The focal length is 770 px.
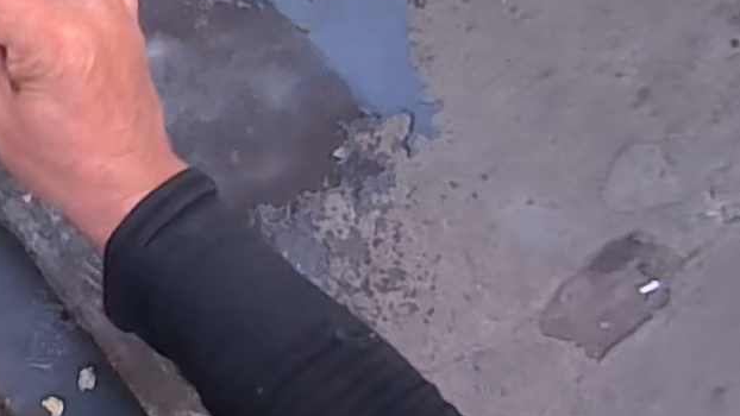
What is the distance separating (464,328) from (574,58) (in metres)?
0.491

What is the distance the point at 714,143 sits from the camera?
1.433m

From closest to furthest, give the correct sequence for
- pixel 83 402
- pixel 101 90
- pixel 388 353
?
1. pixel 101 90
2. pixel 388 353
3. pixel 83 402

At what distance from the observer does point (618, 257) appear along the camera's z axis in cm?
140.3

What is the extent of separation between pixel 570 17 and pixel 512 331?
1.785 ft

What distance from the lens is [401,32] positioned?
1.351 metres

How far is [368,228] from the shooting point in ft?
4.276

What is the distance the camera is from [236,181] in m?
1.268

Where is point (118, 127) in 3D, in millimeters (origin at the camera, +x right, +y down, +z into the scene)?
(-102, -33, 300)

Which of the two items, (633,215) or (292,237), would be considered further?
(633,215)

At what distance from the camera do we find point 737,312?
1395mm

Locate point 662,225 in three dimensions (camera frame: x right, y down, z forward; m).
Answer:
(0.474, 0.023, 1.413)

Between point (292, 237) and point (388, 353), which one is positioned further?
point (292, 237)

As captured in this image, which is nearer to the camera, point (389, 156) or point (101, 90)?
point (101, 90)

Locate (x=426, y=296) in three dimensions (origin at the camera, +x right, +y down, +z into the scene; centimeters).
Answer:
(8.2, 14.1, 130.9)

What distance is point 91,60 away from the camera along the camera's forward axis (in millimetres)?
280

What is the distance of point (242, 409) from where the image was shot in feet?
1.034

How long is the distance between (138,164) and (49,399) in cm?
110.3

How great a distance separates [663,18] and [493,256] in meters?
0.520

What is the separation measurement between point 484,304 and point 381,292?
0.538 ft

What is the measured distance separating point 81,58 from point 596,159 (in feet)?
3.954

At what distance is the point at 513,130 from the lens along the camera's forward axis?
1350mm

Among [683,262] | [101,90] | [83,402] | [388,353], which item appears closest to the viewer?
[101,90]
